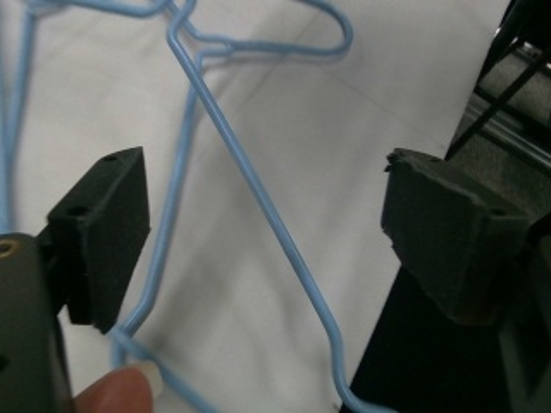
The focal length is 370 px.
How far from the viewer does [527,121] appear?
3.694 feet

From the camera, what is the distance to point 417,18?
0.268 metres

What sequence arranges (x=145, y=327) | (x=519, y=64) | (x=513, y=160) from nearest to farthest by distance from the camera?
(x=145, y=327)
(x=513, y=160)
(x=519, y=64)

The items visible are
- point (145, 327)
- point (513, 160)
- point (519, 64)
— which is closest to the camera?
point (145, 327)

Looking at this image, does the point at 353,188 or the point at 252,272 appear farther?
the point at 353,188

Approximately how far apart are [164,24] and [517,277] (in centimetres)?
20.7

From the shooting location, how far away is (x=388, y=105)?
22.6cm

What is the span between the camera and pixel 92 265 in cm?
7.3

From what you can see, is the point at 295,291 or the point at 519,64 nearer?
the point at 295,291

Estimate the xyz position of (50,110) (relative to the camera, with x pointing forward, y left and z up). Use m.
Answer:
(0.168, 0.107, 0.046)

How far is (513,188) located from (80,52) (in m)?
1.159

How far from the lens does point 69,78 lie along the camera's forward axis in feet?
0.581

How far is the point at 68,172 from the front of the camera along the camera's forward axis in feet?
0.521

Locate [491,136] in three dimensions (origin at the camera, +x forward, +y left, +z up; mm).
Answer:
(1100, -602, 196)

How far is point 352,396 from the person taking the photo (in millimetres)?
153

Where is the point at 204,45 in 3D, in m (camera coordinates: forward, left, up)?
(0.208, 0.041, 0.092)

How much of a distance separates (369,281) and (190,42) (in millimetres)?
160

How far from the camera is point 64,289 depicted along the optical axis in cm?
7.3

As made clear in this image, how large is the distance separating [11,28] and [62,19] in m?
0.026

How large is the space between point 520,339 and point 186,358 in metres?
0.112

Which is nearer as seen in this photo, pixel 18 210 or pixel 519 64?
pixel 18 210

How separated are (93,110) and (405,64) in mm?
190

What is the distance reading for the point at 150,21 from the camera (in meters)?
0.205
